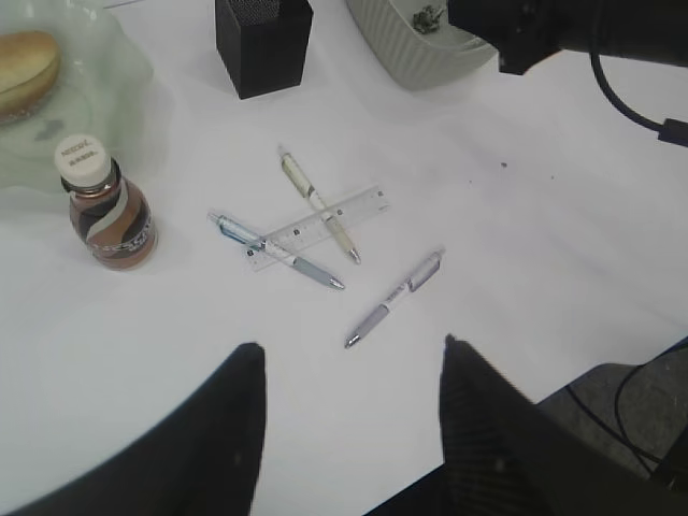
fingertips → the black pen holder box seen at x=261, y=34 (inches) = 17.1
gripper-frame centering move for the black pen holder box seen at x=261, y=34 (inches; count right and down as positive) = (-3.2, -2.9)
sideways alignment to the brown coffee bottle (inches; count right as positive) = -6.9
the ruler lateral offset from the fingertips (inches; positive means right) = 0.2
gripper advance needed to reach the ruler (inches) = 16.7
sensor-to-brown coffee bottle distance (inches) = 15.2
